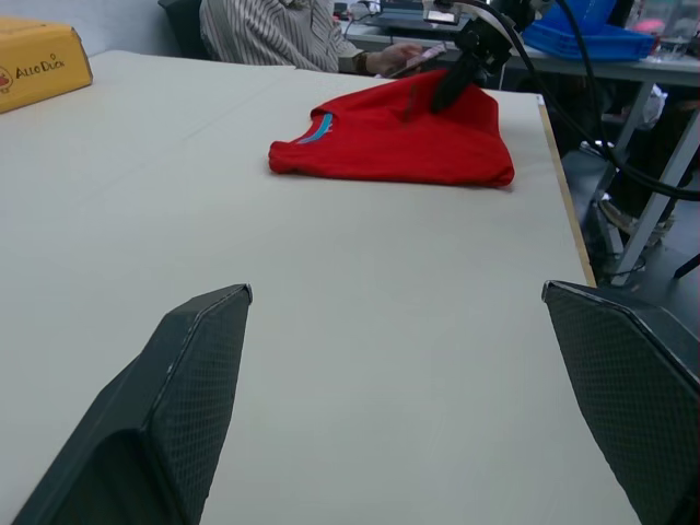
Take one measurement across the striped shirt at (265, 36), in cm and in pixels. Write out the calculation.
Physical size ~ 31.1 cm
Opposite edges: (202, 36), (341, 36)
Size in pixels = 341 - 202 = 139 px
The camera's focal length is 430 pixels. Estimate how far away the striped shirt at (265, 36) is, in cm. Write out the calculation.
Depth = focal length * physical size / size in pixels = 430 * 31.1 / 139 = 96.2 cm
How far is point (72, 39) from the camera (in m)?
0.554
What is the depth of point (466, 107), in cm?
49.1
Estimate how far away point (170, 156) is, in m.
0.429
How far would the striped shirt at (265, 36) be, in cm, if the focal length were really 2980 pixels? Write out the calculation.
Depth = focal length * physical size / size in pixels = 2980 * 31.1 / 139 = 666.7 cm
